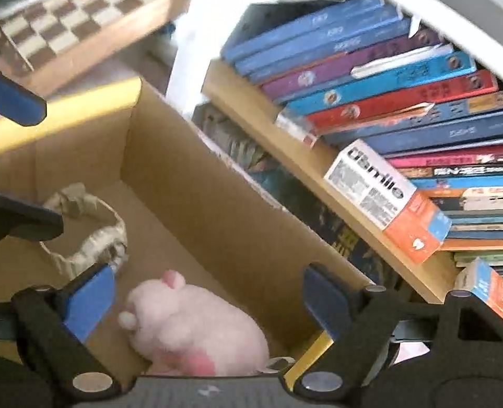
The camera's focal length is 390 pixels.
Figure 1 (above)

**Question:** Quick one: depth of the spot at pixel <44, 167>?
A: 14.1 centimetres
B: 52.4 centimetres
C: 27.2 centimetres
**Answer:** C

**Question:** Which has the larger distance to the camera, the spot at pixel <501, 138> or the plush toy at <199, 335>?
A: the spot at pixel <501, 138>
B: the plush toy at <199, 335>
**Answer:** A

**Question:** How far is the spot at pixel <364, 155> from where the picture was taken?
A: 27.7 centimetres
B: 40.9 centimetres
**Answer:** B

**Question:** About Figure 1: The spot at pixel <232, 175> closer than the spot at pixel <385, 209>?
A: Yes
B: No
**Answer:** A

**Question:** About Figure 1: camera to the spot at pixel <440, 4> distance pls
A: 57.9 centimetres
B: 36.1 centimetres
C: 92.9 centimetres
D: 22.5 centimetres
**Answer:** D

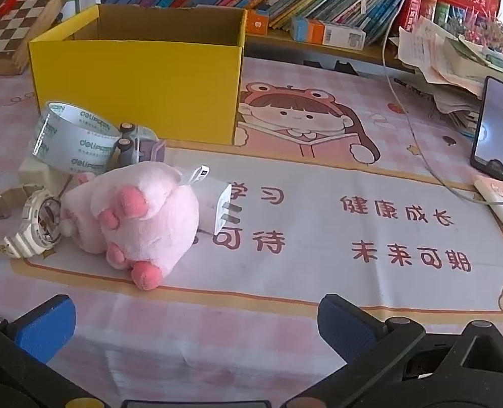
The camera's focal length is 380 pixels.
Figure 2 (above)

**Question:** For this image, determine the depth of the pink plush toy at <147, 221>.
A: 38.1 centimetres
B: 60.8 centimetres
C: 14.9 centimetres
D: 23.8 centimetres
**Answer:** D

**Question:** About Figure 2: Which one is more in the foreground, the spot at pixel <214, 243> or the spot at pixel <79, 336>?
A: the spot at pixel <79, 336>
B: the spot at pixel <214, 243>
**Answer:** A

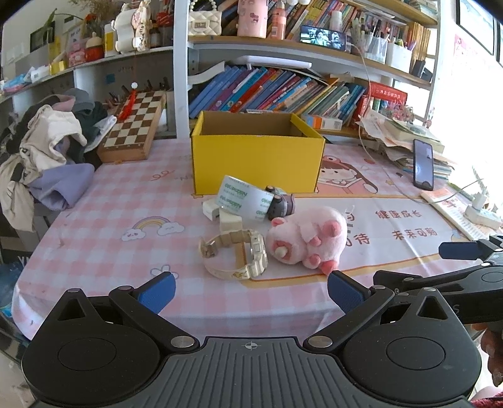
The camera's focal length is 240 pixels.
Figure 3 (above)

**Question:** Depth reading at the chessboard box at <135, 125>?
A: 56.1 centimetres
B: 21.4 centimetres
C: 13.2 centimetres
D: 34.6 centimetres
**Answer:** A

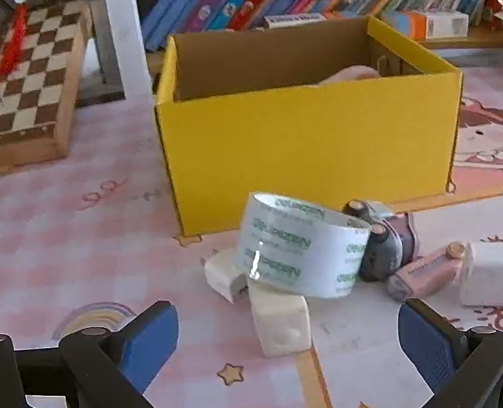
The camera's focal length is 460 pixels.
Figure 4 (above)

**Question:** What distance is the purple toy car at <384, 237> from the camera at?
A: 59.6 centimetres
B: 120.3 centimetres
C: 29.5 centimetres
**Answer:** C

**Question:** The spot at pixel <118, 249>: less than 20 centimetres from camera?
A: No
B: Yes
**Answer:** A

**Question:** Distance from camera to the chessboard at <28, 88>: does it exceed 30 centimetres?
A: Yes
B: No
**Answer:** A

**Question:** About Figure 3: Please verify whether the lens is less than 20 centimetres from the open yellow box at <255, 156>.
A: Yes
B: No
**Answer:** B

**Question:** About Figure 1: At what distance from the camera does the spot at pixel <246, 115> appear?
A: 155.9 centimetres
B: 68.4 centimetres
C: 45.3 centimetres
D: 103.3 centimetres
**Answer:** C

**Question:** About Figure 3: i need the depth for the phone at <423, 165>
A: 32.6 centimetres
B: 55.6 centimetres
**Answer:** B

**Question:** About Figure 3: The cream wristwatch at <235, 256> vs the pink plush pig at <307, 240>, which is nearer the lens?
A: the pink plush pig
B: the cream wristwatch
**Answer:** A

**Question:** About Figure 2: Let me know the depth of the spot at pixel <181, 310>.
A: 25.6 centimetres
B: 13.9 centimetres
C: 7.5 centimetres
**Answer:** A

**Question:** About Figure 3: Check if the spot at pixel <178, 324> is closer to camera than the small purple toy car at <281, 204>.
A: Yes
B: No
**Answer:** A

